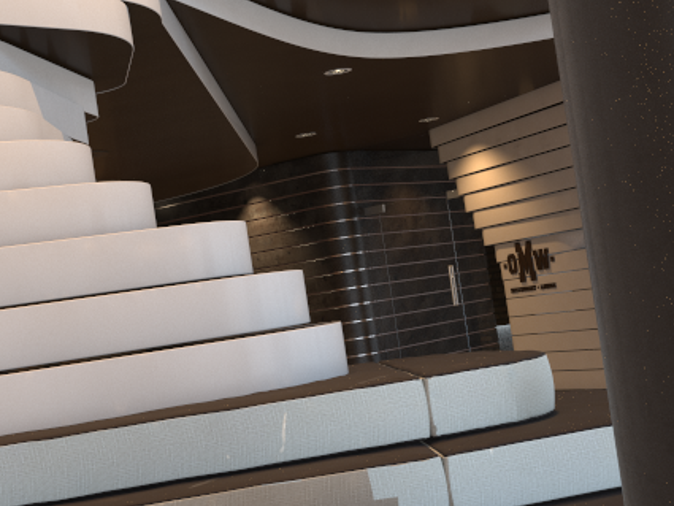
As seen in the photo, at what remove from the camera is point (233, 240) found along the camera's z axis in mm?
4324

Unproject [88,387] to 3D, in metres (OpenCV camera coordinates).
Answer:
(-0.69, 0.37, 3.82)

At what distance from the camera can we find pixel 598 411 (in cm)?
385

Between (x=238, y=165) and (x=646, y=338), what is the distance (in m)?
11.6

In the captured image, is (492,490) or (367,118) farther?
(367,118)

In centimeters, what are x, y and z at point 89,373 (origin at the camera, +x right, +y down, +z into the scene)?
(-68, 33, 383)

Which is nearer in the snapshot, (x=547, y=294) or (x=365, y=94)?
(x=365, y=94)

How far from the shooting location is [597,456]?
355 cm

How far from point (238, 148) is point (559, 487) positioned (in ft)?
28.0

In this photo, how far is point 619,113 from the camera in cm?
170

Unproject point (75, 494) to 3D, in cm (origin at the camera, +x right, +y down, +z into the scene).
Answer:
(-66, 61, 351)

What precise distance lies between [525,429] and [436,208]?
425 inches

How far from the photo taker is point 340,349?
14.1ft

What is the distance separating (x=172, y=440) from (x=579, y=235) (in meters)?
9.43

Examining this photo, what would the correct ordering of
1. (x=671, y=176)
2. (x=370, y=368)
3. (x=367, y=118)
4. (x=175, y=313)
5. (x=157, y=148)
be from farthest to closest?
(x=367, y=118) → (x=157, y=148) → (x=370, y=368) → (x=175, y=313) → (x=671, y=176)

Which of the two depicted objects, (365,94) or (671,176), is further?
(365,94)

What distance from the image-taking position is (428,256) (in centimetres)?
1454

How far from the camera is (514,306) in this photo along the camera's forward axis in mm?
13508

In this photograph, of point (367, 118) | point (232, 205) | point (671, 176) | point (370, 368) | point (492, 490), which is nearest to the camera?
point (671, 176)

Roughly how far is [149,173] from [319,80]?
3154 millimetres

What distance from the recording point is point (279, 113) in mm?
11380

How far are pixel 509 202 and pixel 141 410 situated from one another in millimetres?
9812

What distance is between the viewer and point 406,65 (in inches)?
393
